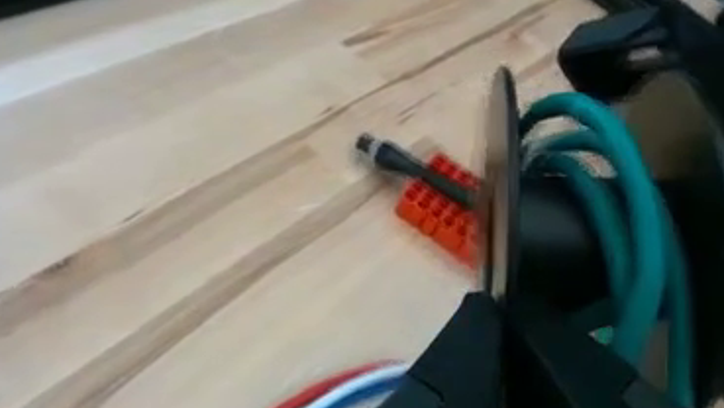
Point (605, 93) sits 186 mm from the camera.
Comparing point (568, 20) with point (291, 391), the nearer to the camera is point (291, 391).
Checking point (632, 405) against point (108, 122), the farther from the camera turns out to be point (108, 122).
